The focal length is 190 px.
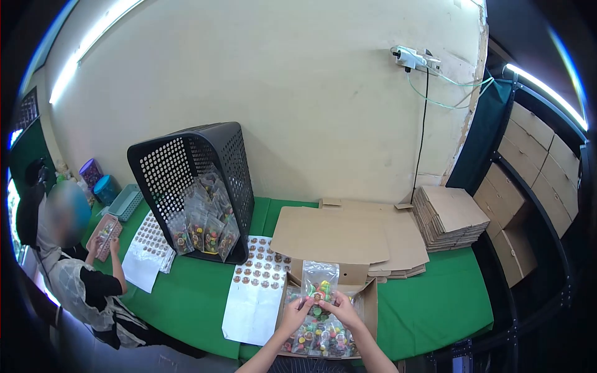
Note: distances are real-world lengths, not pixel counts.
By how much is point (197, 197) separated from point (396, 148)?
37.48 inches

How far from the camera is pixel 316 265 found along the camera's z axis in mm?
474

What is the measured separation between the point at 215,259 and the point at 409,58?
1101 mm

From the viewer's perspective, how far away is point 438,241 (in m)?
0.72

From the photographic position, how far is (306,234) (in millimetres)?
789

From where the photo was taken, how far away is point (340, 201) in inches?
38.98

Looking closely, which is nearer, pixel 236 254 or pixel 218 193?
pixel 236 254

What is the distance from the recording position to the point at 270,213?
0.96 metres

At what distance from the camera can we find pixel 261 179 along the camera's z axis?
989 mm

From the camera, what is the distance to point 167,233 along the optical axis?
709 mm

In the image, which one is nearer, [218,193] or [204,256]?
[204,256]

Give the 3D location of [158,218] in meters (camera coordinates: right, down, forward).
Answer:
(-0.638, 0.128, 0.664)

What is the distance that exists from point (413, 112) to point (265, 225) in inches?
33.45

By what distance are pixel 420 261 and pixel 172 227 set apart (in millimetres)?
1140

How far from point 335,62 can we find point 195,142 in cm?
73.4

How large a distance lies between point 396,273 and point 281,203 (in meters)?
0.70

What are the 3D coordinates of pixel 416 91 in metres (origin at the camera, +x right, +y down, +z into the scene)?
(0.438, -0.374, 0.562)

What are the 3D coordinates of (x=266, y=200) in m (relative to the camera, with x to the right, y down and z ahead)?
(-0.193, 0.063, 1.026)

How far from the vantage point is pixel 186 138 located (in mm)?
796

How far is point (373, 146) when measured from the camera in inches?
31.15
